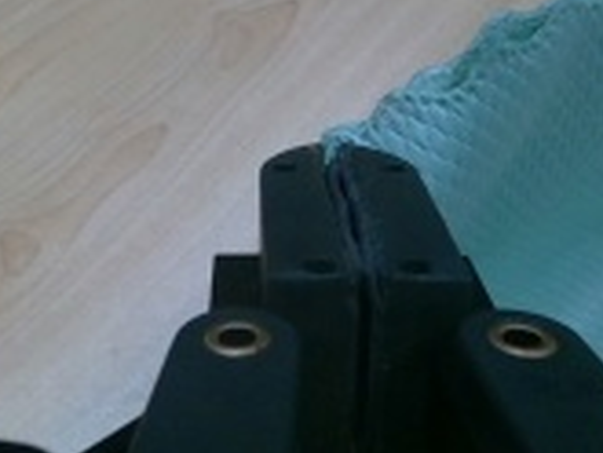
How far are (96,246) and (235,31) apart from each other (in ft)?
0.297

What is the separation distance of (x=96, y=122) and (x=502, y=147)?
15.8cm

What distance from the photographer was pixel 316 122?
0.802ft

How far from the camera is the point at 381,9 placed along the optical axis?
0.269 m

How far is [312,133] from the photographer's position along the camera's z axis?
242 millimetres

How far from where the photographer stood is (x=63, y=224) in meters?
0.226

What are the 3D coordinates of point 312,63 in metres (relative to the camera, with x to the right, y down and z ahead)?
(0.003, -0.053, 0.256)

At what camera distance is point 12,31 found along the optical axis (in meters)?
0.266

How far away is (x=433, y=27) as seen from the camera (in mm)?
264

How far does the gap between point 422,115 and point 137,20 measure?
7.16 inches

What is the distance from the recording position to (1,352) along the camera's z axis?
0.207 m

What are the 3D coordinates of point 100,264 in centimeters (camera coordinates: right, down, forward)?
(-5.6, 1.0, 22.0)

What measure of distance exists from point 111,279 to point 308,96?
0.276 feet

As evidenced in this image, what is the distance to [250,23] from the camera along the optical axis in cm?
26.6

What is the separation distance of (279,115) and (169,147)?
0.117 feet

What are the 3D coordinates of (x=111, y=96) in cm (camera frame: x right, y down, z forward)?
(-6.1, -4.2, 25.0)

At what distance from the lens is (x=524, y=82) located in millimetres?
117
